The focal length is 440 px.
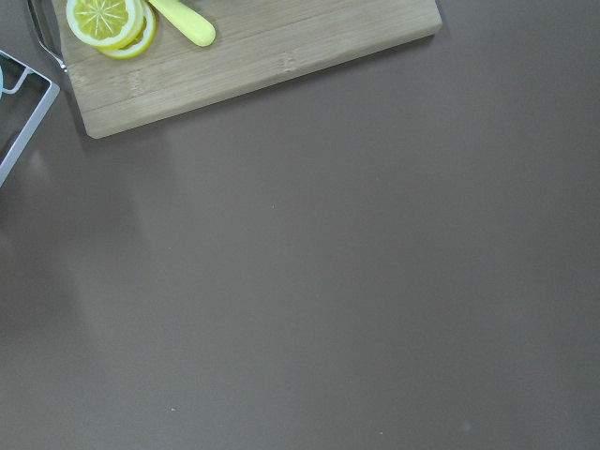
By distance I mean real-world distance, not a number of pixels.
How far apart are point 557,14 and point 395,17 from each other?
16.1 cm

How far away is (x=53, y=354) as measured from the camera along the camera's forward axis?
38.7cm

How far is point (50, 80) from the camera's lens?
15.09 inches

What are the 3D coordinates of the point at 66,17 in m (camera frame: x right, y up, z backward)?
(-0.205, 0.184, -0.379)

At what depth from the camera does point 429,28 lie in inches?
15.46

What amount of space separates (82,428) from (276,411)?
173 mm

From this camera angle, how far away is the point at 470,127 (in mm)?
405

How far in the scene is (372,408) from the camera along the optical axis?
39.6 cm

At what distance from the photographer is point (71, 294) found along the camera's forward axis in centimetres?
38.9

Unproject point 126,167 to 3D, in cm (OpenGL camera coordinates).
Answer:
(-15.7, 5.4, -39.3)

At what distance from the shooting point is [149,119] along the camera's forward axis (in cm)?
38.4

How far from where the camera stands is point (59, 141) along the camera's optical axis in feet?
1.284

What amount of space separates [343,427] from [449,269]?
173 millimetres

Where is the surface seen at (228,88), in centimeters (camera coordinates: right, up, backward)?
(-6.3, 12.2, -38.2)

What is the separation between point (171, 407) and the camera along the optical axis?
389 mm

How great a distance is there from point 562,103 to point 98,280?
0.457m

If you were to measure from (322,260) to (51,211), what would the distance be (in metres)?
0.247

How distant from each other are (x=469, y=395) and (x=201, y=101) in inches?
14.11
